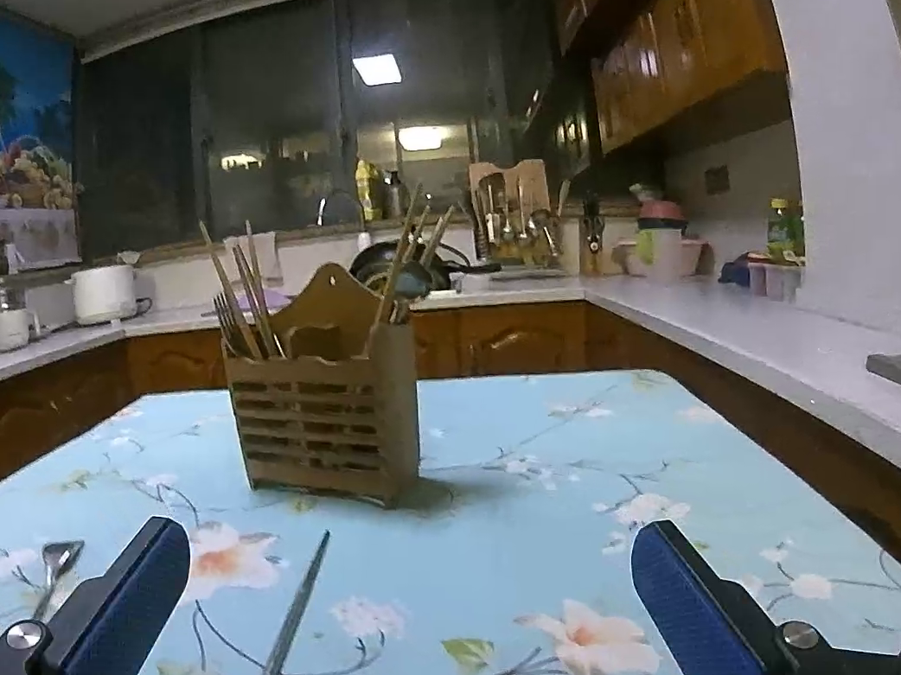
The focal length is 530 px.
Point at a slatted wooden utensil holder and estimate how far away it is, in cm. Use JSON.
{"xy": [329, 419], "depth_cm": 40.1}
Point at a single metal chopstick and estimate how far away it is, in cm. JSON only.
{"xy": [276, 665], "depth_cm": 22.9}
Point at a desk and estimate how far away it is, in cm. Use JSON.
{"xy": [699, 467], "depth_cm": 39.4}
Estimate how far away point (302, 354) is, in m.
0.41
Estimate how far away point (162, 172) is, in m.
2.16
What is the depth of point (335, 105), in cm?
209.4
